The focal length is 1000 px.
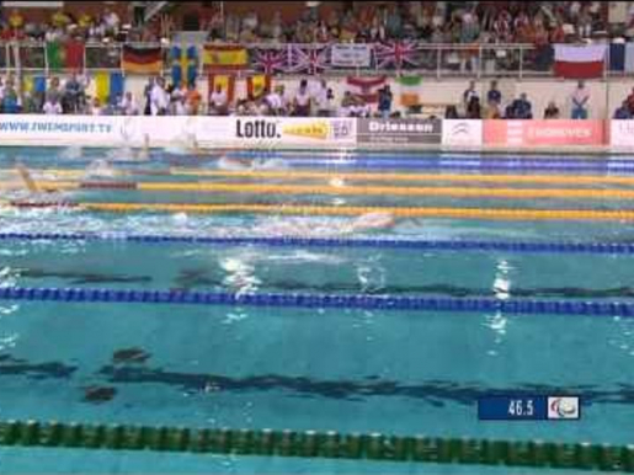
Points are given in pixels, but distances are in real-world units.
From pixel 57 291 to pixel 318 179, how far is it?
643 cm

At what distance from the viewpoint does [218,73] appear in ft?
65.6

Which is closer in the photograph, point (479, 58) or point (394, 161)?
point (394, 161)

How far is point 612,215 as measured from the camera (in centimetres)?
982

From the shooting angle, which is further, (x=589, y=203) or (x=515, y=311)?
(x=589, y=203)

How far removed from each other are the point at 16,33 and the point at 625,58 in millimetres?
12635

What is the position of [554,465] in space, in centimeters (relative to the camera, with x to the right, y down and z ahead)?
(82, 79, 349)

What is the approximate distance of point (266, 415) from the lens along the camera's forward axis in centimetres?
468

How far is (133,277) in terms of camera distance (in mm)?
7448

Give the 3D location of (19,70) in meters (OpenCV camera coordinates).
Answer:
(-6.02, -3.37, 20.26)

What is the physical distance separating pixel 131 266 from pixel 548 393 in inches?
150

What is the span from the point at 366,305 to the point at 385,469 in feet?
8.03

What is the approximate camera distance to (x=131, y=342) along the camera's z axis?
19.2 feet

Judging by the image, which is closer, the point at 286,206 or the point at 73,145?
the point at 286,206

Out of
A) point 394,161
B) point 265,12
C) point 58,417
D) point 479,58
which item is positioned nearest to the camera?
point 58,417

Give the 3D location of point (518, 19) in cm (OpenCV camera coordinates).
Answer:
(422, -457, 2101)

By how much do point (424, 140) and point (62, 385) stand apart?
1278 cm

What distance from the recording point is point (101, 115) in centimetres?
1815

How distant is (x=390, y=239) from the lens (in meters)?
8.53

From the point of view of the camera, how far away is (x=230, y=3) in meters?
24.0

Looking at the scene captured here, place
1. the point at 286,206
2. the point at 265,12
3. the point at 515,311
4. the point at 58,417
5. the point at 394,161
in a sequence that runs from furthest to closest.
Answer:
the point at 265,12, the point at 394,161, the point at 286,206, the point at 515,311, the point at 58,417

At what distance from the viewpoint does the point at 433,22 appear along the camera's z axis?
2155cm

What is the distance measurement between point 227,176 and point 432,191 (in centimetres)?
284
